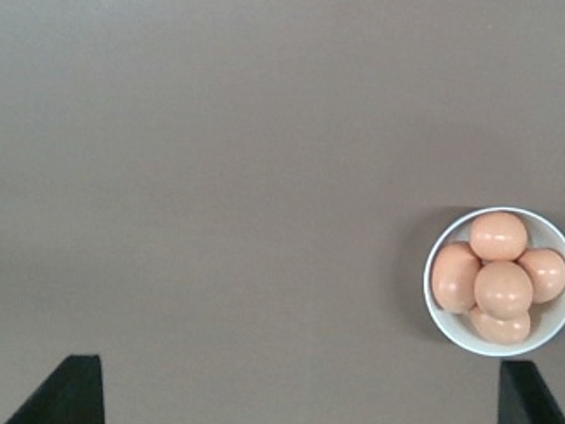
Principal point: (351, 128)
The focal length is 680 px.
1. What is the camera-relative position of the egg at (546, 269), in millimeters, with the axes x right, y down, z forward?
(148, 107, 509)
